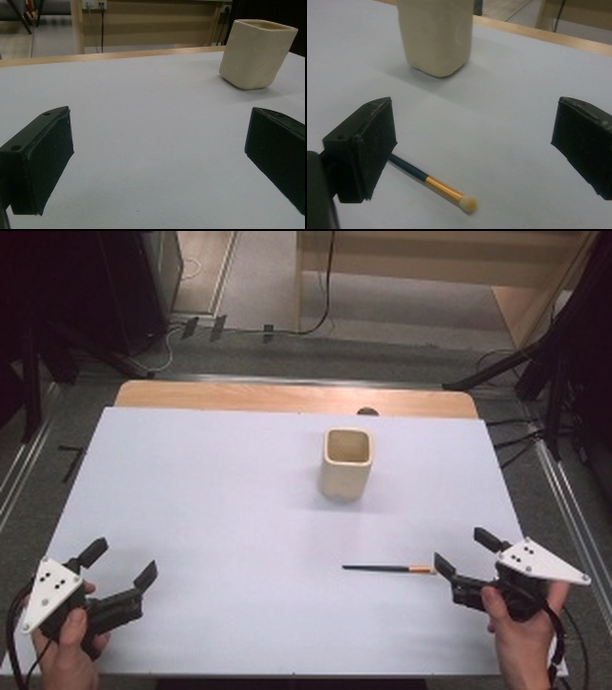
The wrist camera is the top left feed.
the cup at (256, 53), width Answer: 99 millimetres
